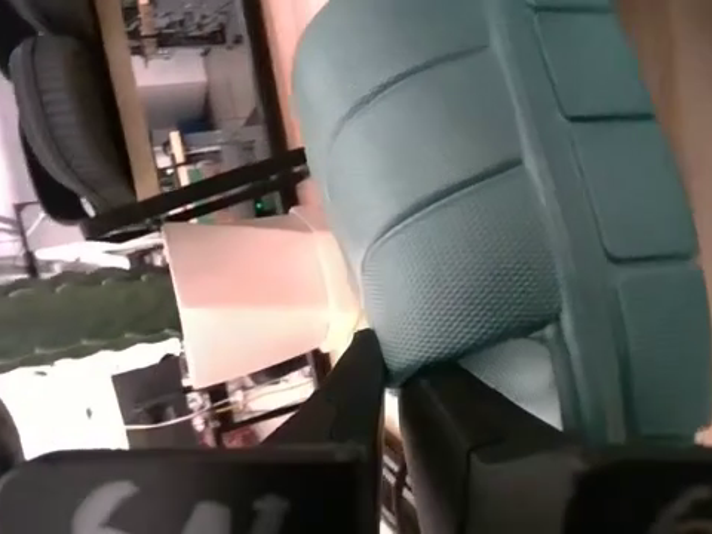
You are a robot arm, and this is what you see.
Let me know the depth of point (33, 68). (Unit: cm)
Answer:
The depth is 21.7 cm.
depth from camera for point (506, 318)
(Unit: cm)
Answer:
The camera is 8.4 cm from point (506, 318).
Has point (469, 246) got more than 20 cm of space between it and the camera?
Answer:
No.
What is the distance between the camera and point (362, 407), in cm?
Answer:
Estimated at 6.8 cm.
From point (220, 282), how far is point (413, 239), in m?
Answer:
It comes to 0.283 m.
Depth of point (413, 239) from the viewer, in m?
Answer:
That's 0.091 m.
